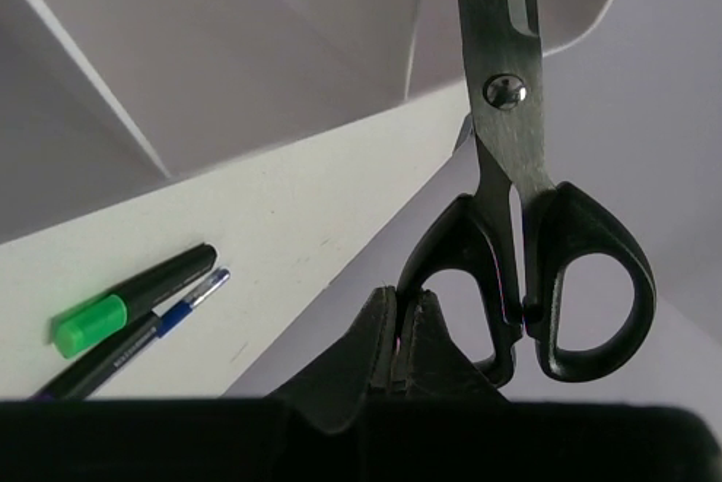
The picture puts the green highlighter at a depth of 11.8 inches.
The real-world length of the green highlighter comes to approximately 4.2 inches.
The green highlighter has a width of 0.9 inches.
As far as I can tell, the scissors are 5.5 inches from the camera.
